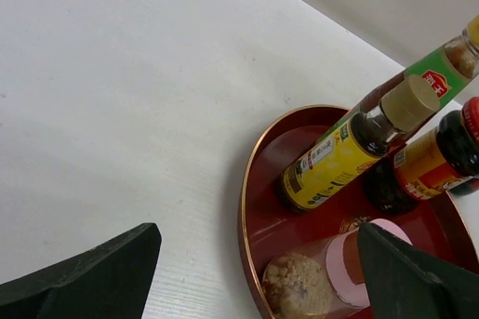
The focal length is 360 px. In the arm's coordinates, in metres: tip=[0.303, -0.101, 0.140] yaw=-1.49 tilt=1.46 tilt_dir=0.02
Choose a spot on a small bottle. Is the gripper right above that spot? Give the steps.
Small bottle: pixel (474, 139)
Going straight down, the gripper lands at: (162, 302)
Error right in the image ≈ 0.198 m
Error up in the image ≈ 0.128 m
Image right, in the arm's axes = (cos(yaw), sin(yaw)) = (cos(-1.49), sin(-1.49)) = (0.081, -0.997)
Image up, in the arm's axes = (-sin(yaw), cos(yaw)) = (0.997, 0.081)
Move = error right × image right + error up × image up = 0.198 × (0.081, -0.997) + 0.128 × (0.997, 0.081) = (0.144, -0.187) m
New position = tip + move = (0.303, -0.101) + (0.144, -0.187) = (0.447, -0.288) m
Distance to move = √(0.144² + (-0.187)²) = 0.236 m
Lined up (within 0.02 m)? 0.236 ≥ 0.02, so no
